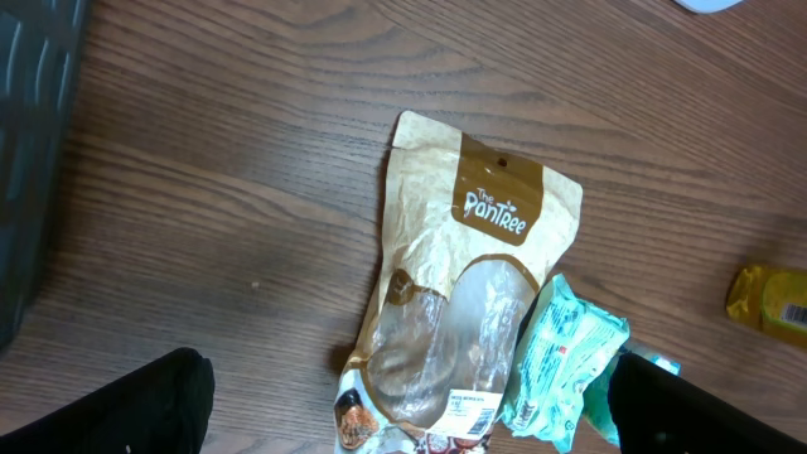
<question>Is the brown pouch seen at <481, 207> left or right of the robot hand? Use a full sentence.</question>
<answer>To line up with the brown pouch seen at <481, 207>, the gripper must shift right.</answer>
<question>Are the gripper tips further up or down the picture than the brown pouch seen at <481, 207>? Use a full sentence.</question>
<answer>In the picture, the gripper tips appear further down.</answer>
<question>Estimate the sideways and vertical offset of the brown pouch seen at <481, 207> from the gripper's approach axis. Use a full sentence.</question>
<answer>The sideways and vertical offset from the gripper's axis to the brown pouch seen at <481, 207> is 4.9 centimetres to the right and 3.2 centimetres down.</answer>
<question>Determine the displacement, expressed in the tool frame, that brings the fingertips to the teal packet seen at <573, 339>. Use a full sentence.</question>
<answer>The hand-frame displacement from the fingertips to the teal packet seen at <573, 339> is 12.2 centimetres to the right, 13.2 centimetres down and 16.0 centimetres forward.</answer>
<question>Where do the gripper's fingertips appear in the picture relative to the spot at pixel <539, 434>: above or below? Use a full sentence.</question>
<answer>The gripper's fingertips appear above the spot at pixel <539, 434> in the picture.</answer>
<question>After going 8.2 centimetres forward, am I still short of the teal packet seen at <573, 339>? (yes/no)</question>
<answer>Yes</answer>
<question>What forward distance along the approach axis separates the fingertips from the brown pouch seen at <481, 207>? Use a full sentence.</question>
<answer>The brown pouch seen at <481, 207> lies ahead of the gripper tips, along the gripper axis, by 17.1 centimetres.</answer>
